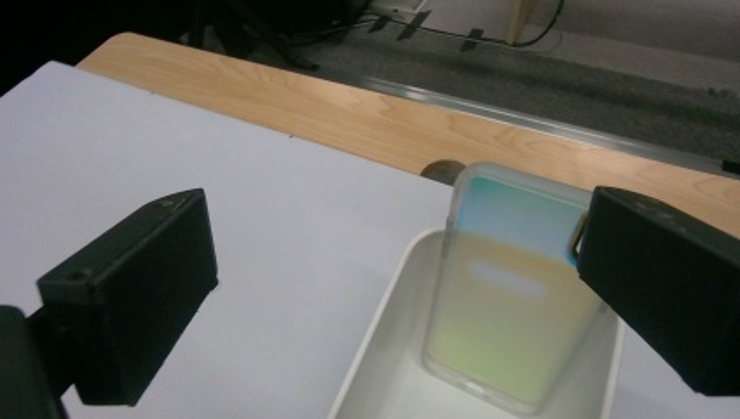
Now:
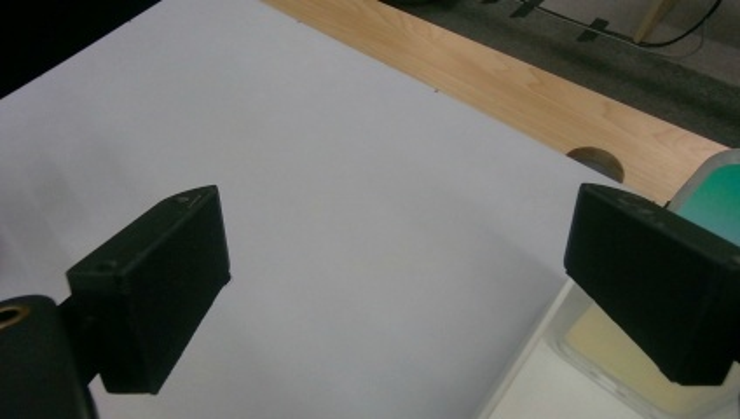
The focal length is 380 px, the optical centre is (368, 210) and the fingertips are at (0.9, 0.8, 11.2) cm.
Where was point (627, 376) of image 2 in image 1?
[490, 378]
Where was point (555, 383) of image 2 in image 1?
[429, 401]
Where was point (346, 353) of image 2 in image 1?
out of view
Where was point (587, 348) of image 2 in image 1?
[453, 361]
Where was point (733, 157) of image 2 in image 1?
[482, 171]
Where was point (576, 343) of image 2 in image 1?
[442, 358]
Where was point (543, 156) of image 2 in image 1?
[395, 179]
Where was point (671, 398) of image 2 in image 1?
[528, 389]
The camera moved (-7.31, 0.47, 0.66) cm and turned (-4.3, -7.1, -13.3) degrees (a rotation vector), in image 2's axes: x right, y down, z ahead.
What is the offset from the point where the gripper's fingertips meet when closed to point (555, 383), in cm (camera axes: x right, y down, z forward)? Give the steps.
Match in image 1: (429, 401)
Lens distortion: small
Corrected for the turn = (429, 401) rotated by (4.3, 7.1, 13.3) degrees = (433, 384)
Shift in x = 433 − 555 = -122 px
Pixels from centre = 433 − 368 = 65 px
Depth = (focal length × move right − pixels from centre × move ahead) / shift = (380 × (-7.31) − 65 × 0.66) / (-122) = (-2777.8 − 42.9) / (-122) = -2820.7 / (-122) = 23.1 cm
Right of the camera ≈ 11.5 cm
Down from the camera ≈ 10.6 cm
From the fingertips = (right, down, depth) − fingertips = (11.5, 10.6, 23.1) − (0.9, 0.8, 11.2) = (10.6, 9.8, 11.9) cm
If I closed now, would that point be between the fingertips? no
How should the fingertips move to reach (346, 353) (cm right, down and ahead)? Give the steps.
Match in image 1: out of view, so can't triangulate
Estimated depth ≈ 25.2 cm
Right of the camera = (x − centre x) × depth / focal length = (346 − 368) × 25.2 / 380 = -1.5 cm
Down from the camera = (y − centre y) × depth / focal length = (353 − 210) × 25.2 / 380 = 9.5 cm
From the fingertips = (right, down, depth) − fingertips = (-1.5, 9.5, 25.2) − (0.9, 0.8, 11.2) = (-2.4, 8.7, 14.0) cm
If I closed now, would that point be between the fingertips? no
